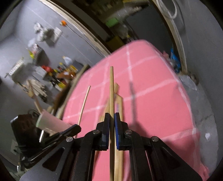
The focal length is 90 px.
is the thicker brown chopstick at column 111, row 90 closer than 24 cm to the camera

yep

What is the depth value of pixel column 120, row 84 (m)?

0.23

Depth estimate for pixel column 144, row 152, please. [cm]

5

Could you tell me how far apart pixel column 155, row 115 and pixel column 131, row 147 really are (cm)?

8

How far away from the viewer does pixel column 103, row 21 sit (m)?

1.38

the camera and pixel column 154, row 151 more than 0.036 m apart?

yep

